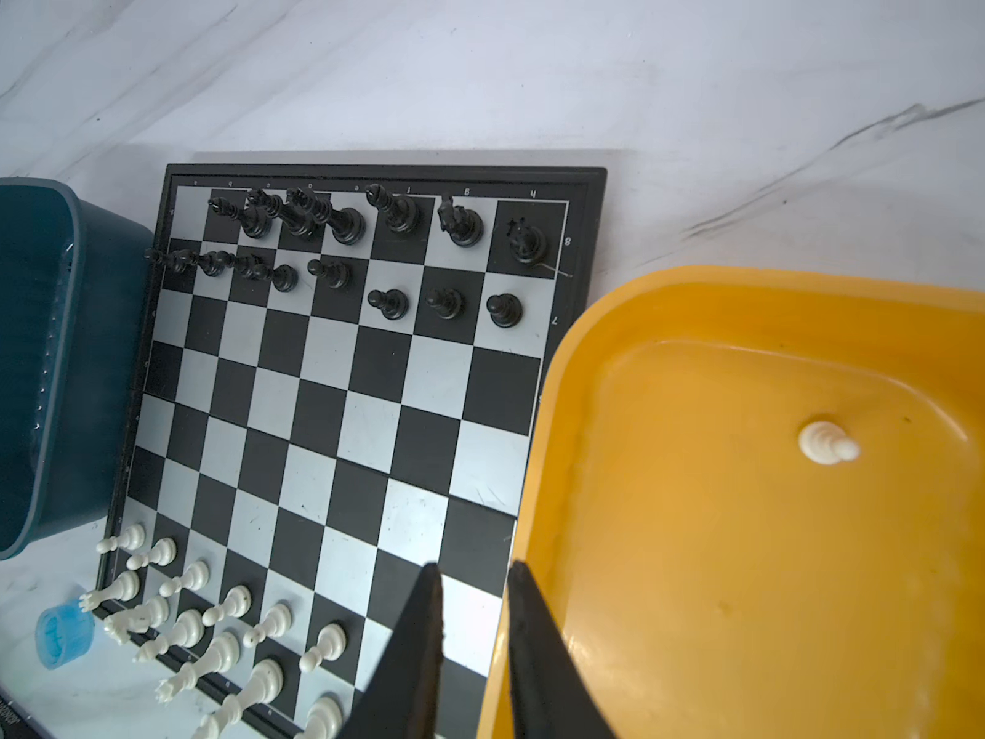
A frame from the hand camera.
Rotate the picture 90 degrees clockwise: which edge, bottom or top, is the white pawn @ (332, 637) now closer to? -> top
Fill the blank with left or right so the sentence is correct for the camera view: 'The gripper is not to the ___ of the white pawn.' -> left
